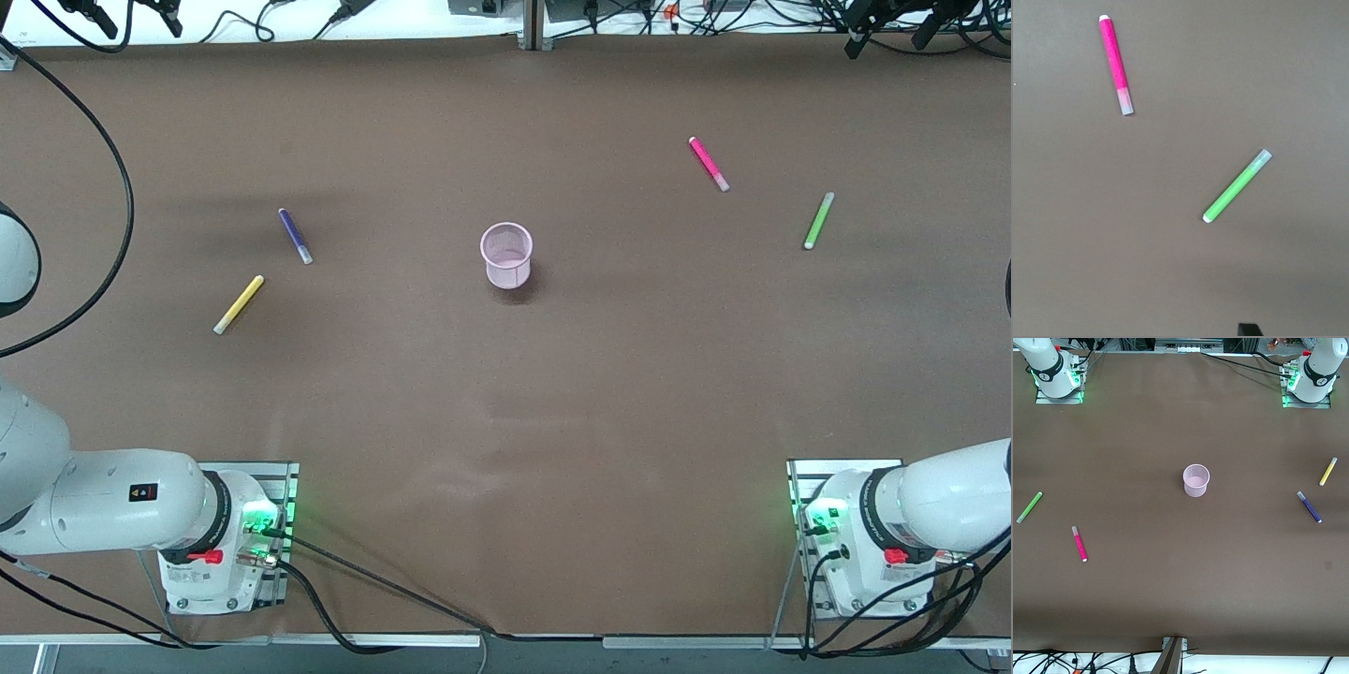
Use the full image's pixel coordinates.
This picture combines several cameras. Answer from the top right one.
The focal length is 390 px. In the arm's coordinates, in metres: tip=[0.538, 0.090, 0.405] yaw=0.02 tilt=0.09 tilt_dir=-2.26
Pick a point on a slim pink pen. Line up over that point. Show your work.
Slim pink pen: at (1114, 63)
Going straight down, the gripper lands at: (1159, 180)
Gap right in the image ≈ -0.058 m
Gap up in the image ≈ 0.162 m
Image right, in the arm's axes = (cos(yaw), sin(yaw)) = (cos(0.02), sin(0.02)) = (1.000, 0.020)
Image up, in the arm's axes = (-sin(yaw), cos(yaw)) = (-0.020, 1.000)
Move = gap right × image right + gap up × image up = -0.058 × (1.000, 0.020) + 0.162 × (-0.020, 1.000) = (-0.061, 0.161) m
Target = tip + move = (0.538, 0.090) + (-0.061, 0.161) = (0.477, 0.251) m
Length of the move = √((-0.061)² + 0.161²) = 0.172 m
Lined up already (within 0.02 m)? 0.172 ≥ 0.02, so no
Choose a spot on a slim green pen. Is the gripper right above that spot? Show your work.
Slim green pen: at (1237, 185)
Going straight down, the gripper lands at: (1159, 180)
Gap right in the image ≈ 0.111 m
Gap up in the image ≈ -0.007 m
Image right, in the arm's axes = (cos(yaw), sin(yaw)) = (cos(0.02), sin(0.02)) = (1.000, 0.020)
Image up, in the arm's axes = (-sin(yaw), cos(yaw)) = (-0.020, 1.000)
Move = gap right × image right + gap up × image up = 0.111 × (1.000, 0.020) + (-0.007) × (-0.020, 1.000) = (0.111, -0.005) m
Target = tip + move = (0.538, 0.090) + (0.111, -0.005) = (0.649, 0.085) m
Length of the move = √(0.111² + (-0.005)²) = 0.111 m
Lined up (within 0.02 m)? 0.111 ≥ 0.02, so no
